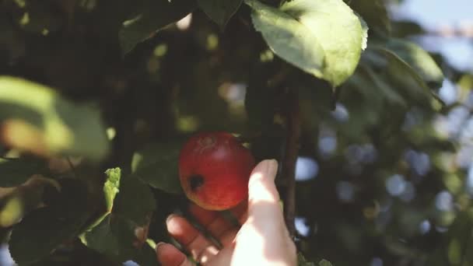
1. Find the distance between the sunlit leaf at (109,193) and the camera.
Options: 3.2 inches | 6.1 inches | 22.0 inches | 11.6 inches
22.0 inches
2. Depth of the ripe apple at (215,170) from the viewer?
Options: 37.4 inches | 59.5 inches | 23.5 inches
23.5 inches
3. Looking at this photo, is the green leaf at (123,219) or the dark green leaf at (400,75) farther from where the picture was taken?
Options: the green leaf | the dark green leaf
the dark green leaf
4. Depth-wise, which is further back, pixel (199,39) or pixel (211,167)?
Options: pixel (199,39) | pixel (211,167)
pixel (199,39)
5. Could you estimate how far pixel (78,204) is from the camera?
Options: 22.8 inches | 48.1 inches
22.8 inches
6. Camera-to-pixel (36,41) range?
Options: 13.7 inches | 7.0 inches | 3.6 inches | 26.8 inches
26.8 inches
